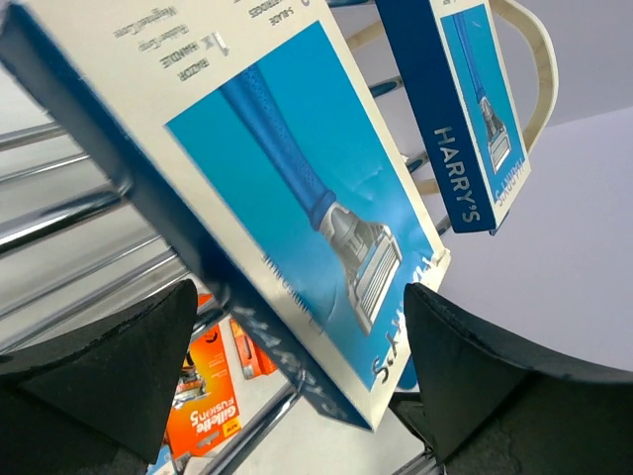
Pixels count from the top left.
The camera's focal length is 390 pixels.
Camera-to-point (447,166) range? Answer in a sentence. The distance between the lens and point (447,166) is 271 millimeters.
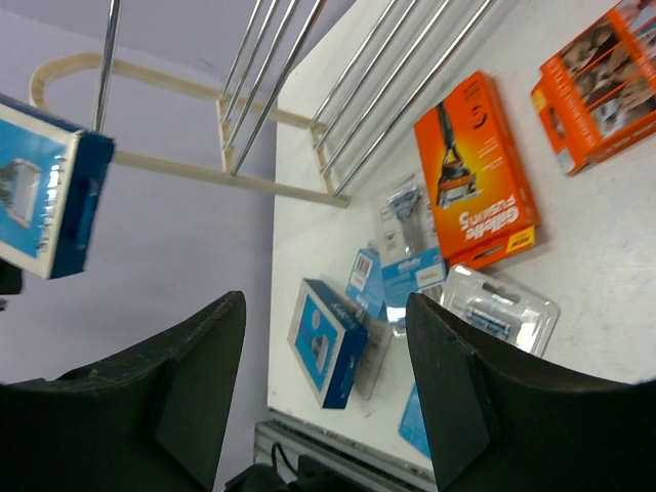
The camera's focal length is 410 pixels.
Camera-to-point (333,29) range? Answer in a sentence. The distance between the lens and point (333,29) is 737 millimeters.
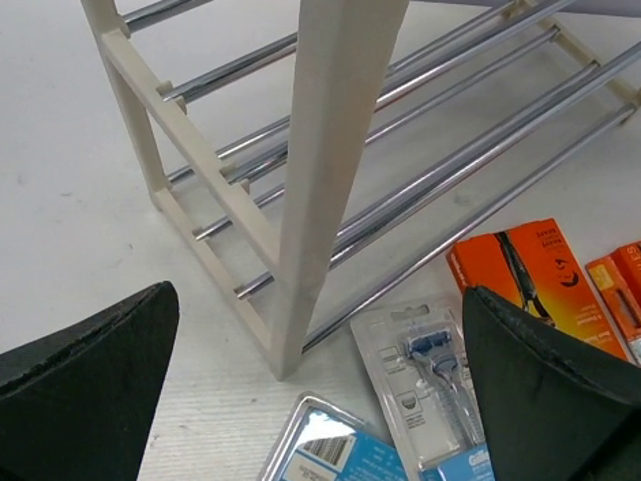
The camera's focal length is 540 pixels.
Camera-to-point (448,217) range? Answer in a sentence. The distance between the lens and point (448,217) is 476 millimeters.
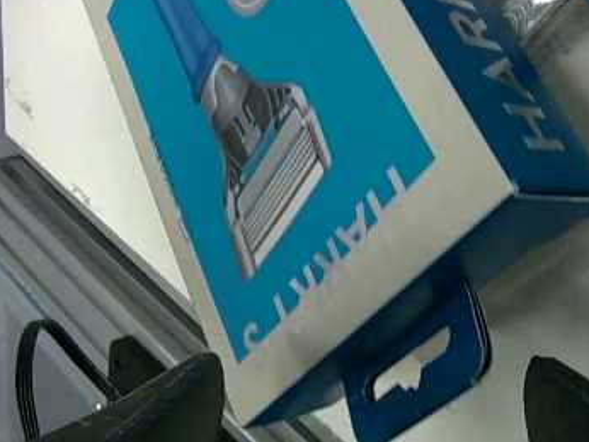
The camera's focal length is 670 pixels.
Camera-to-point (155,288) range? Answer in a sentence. The distance between the lens and point (155,288) is 362 millimeters.
